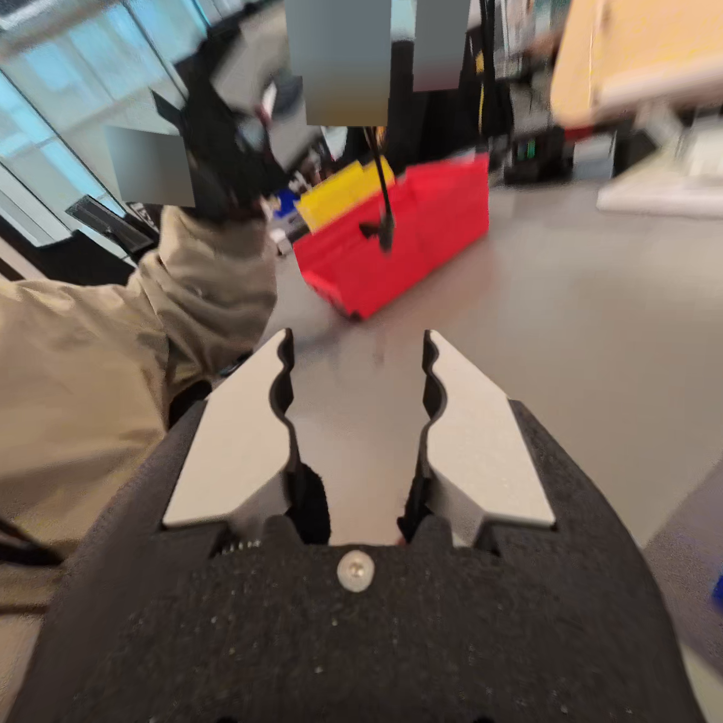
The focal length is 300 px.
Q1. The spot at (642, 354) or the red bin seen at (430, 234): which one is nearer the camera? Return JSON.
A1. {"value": "spot at (642, 354)"}

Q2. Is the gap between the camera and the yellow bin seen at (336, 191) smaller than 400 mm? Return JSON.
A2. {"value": false}

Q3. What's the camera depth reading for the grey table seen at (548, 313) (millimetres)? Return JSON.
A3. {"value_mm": 325}

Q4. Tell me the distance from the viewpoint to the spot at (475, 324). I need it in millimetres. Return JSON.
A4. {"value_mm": 361}

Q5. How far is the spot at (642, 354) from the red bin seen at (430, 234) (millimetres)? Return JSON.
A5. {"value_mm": 302}

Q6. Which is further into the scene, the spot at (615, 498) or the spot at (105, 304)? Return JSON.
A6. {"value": "spot at (105, 304)"}

